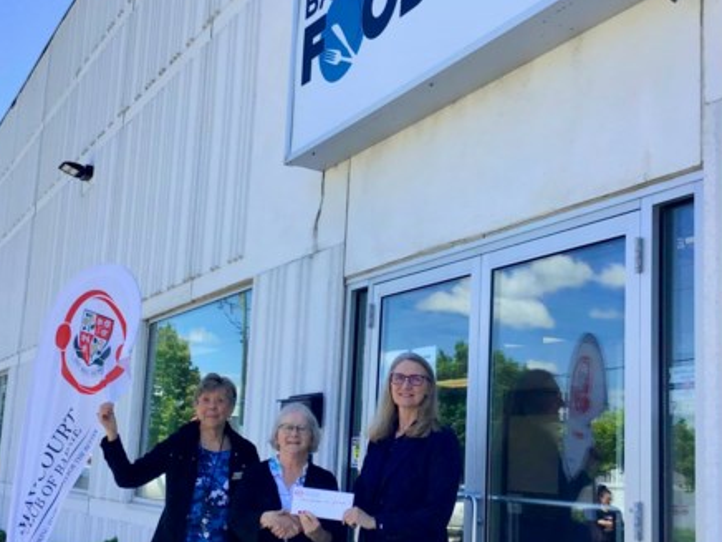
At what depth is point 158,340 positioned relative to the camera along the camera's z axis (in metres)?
8.30

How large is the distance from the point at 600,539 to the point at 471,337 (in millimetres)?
1195

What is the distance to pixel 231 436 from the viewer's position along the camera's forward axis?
14.3 feet

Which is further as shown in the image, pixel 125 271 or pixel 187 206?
pixel 187 206

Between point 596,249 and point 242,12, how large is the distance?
4.67 meters

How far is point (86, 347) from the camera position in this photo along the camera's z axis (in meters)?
4.68

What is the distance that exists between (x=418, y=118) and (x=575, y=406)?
1845 mm

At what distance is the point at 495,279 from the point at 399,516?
1250 millimetres

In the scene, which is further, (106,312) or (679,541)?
(106,312)

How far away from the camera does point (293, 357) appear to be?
5.74 metres

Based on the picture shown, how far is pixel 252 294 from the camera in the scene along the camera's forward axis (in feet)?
21.6

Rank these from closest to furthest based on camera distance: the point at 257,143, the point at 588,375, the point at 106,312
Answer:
the point at 588,375, the point at 106,312, the point at 257,143

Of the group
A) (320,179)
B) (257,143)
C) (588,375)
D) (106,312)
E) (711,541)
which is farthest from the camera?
(257,143)

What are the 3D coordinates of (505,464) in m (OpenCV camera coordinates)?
(0.63, 0.85, 4.06)

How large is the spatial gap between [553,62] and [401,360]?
1428mm

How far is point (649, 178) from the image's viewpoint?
3.51 meters

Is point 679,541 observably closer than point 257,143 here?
Yes

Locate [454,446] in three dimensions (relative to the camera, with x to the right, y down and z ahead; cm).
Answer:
(38, 71, 374)

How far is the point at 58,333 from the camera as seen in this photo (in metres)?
4.86

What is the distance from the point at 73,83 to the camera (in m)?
13.2

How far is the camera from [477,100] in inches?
178

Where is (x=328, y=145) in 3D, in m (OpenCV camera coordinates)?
(-0.18, -0.71, 5.31)

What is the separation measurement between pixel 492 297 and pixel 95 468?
5934mm
